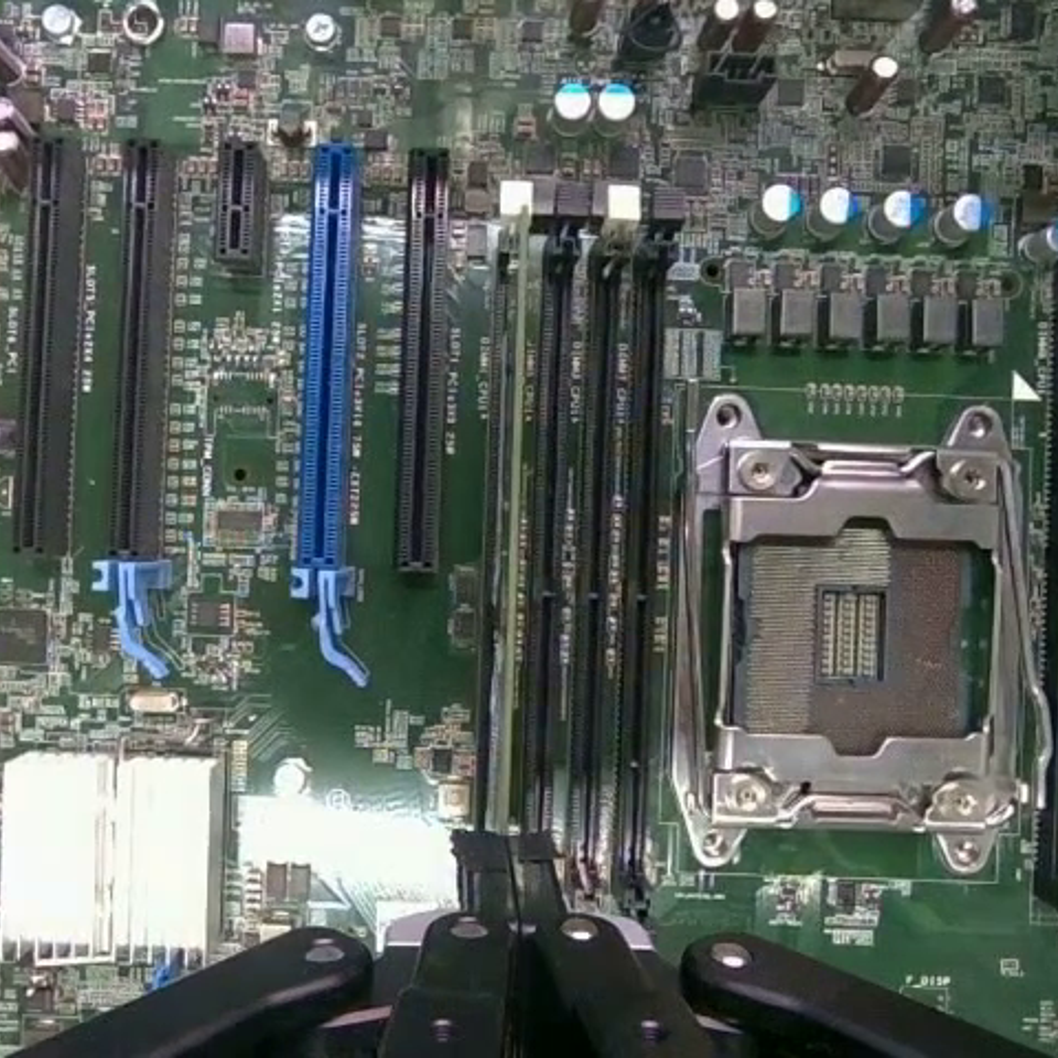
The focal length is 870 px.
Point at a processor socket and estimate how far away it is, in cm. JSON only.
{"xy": [854, 673], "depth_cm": 18.9}
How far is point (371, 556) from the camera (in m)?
0.190
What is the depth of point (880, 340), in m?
0.186
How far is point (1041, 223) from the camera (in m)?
0.191
